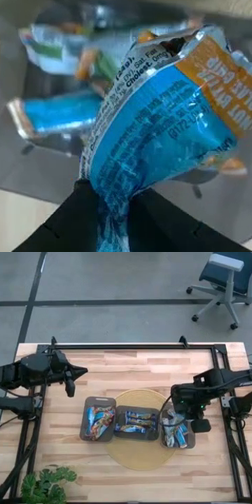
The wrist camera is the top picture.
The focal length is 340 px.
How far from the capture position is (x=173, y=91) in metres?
0.083

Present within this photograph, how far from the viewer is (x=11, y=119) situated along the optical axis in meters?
0.265

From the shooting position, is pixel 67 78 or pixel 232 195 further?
pixel 232 195

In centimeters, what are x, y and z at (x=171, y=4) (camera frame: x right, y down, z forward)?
(3.4, -9.2, 27.1)

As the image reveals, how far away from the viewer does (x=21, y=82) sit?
0.935 feet

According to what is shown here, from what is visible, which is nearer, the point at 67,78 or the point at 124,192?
the point at 124,192

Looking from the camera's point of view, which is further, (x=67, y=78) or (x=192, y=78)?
(x=67, y=78)

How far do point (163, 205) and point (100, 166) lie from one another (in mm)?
20

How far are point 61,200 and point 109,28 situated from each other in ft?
0.440

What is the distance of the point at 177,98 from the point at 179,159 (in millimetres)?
15

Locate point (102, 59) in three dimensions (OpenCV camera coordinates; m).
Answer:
(-0.016, -0.045, 0.234)

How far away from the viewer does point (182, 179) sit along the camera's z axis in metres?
0.294

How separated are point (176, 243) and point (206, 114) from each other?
31 millimetres

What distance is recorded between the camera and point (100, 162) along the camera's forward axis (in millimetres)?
94

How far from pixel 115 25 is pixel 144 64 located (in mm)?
190

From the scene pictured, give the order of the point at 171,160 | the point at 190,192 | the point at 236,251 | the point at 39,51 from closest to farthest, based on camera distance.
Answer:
the point at 236,251, the point at 171,160, the point at 39,51, the point at 190,192

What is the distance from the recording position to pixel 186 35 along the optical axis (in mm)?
91

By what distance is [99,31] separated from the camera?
10.27 inches

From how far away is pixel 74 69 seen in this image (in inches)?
9.97

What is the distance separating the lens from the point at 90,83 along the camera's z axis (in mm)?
251

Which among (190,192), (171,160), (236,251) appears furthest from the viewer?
(190,192)

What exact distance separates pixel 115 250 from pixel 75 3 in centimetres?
21.9

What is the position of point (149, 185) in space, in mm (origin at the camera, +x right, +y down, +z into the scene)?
(6, 16, 91)
